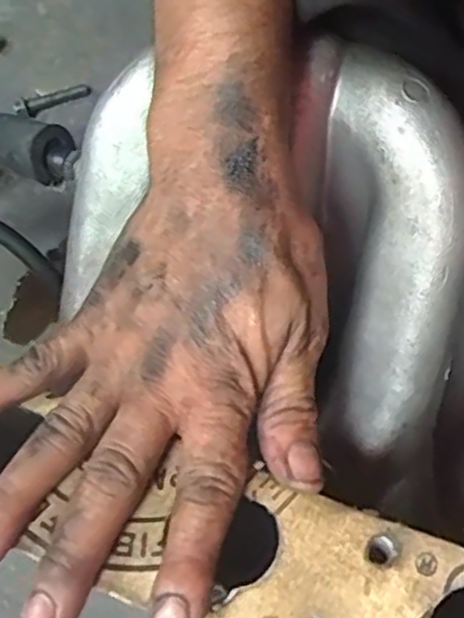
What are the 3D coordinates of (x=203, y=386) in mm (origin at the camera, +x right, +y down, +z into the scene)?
(-10, 27, 255)

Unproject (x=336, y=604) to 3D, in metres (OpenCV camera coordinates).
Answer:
(0.034, 0.095, 0.234)

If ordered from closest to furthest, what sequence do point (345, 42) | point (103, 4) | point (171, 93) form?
point (171, 93)
point (345, 42)
point (103, 4)

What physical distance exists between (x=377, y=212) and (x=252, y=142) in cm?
8.7

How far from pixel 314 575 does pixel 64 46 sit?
0.488 meters

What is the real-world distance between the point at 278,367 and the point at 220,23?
5.23 inches

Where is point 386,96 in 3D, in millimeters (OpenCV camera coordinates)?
(70, -96, 299)

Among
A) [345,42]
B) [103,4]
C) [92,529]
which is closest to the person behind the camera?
[92,529]

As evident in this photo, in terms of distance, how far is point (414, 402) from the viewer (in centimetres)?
33.0

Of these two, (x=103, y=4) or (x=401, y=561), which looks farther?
(x=103, y=4)

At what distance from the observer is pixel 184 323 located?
258mm

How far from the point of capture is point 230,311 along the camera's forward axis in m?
0.255

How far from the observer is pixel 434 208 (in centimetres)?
29.8

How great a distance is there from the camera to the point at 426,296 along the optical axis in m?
0.310

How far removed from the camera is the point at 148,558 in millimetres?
247

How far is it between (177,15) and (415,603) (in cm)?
22.8

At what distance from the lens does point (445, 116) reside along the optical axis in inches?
11.68

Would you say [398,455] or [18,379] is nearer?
[18,379]

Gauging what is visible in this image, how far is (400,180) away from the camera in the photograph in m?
0.303

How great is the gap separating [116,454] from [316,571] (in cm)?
7.8

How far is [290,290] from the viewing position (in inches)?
10.13

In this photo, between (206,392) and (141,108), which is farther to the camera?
(141,108)

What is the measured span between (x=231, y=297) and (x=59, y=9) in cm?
44.1
